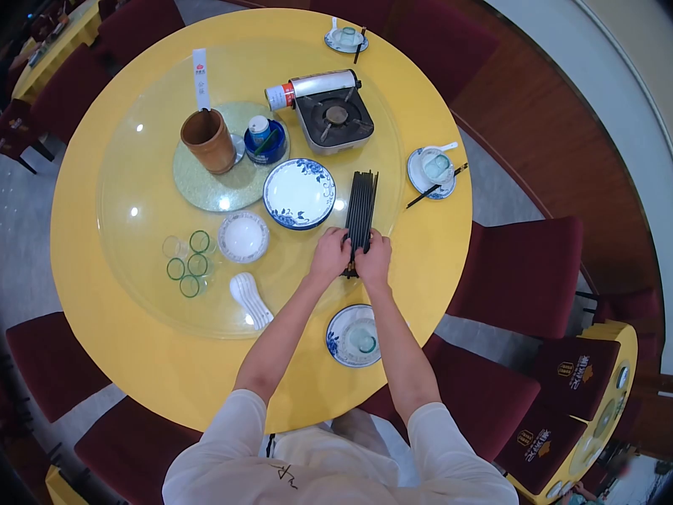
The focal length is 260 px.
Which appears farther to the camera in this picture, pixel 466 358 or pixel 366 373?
pixel 466 358

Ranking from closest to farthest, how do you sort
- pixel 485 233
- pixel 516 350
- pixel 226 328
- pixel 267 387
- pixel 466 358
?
pixel 267 387, pixel 226 328, pixel 466 358, pixel 485 233, pixel 516 350

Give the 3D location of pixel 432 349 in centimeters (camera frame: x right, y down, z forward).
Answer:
(39.6, 40.7, 98.2)

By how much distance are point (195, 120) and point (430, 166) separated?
0.619 meters

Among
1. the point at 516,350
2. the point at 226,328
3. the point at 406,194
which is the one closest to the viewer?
the point at 226,328

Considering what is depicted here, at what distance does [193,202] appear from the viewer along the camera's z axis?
1.968ft

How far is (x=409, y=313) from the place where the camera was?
65.3 centimetres

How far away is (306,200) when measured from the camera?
0.573 meters

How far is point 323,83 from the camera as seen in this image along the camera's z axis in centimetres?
56.8

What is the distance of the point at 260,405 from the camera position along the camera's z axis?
319 millimetres

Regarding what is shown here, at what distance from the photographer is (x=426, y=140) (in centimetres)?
69.4

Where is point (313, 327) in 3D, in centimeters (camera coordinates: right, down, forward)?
(-5.6, 18.1, 61.3)

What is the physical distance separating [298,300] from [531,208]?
2024mm

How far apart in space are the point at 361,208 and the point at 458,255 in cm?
31.1

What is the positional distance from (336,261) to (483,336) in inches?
59.07

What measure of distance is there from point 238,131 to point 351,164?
1.065 feet

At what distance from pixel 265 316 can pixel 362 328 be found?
23.0 centimetres

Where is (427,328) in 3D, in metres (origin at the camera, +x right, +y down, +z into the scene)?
(0.244, 0.207, 0.653)

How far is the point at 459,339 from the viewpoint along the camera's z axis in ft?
4.810

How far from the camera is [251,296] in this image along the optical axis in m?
0.567

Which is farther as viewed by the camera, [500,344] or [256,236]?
[500,344]

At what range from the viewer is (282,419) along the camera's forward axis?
595 mm

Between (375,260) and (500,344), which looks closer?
(375,260)
